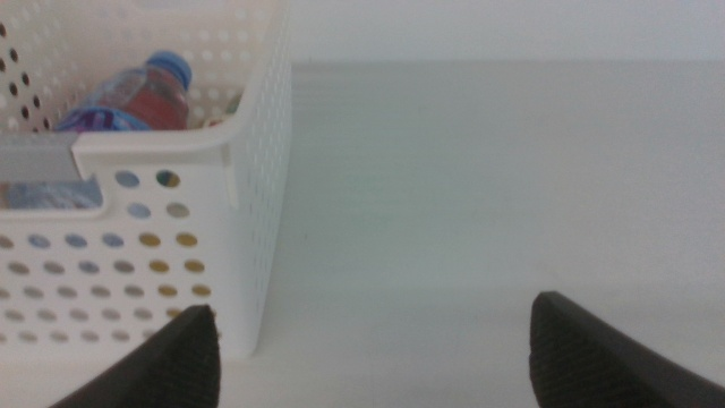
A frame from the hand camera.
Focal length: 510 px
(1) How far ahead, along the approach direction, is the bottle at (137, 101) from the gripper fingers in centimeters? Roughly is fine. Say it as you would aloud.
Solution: Twenty-four centimetres.
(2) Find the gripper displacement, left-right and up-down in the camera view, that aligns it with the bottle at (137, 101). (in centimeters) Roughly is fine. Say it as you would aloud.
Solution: Left by fifteen centimetres, up by one centimetre.
